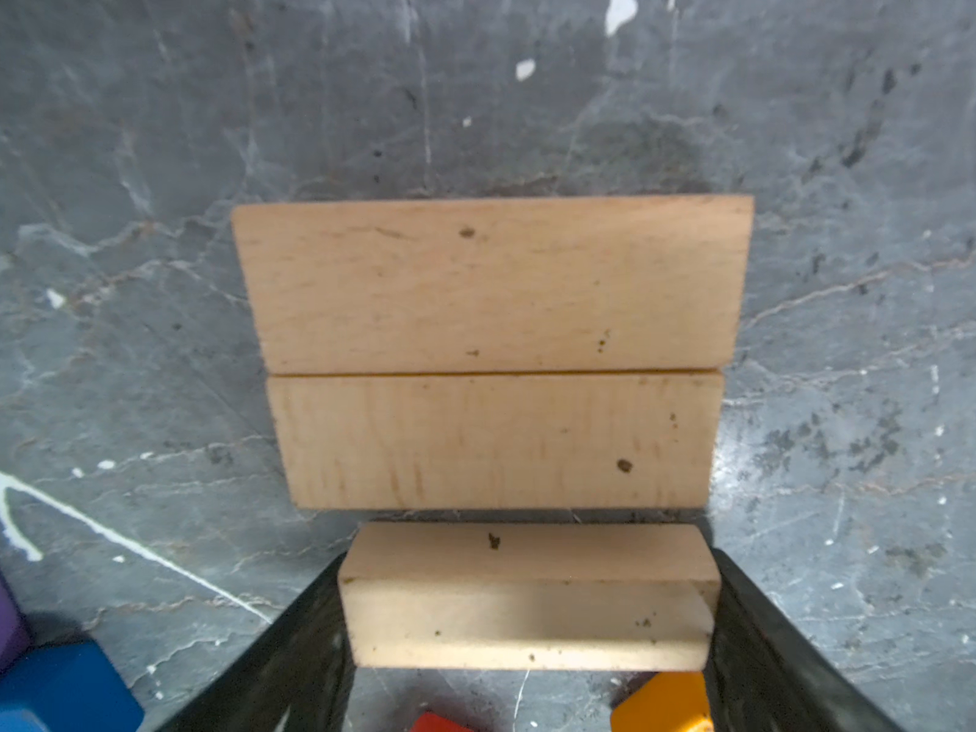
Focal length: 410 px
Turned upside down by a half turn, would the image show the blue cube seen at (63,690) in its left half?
No.
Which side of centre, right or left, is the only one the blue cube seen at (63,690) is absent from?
Right.
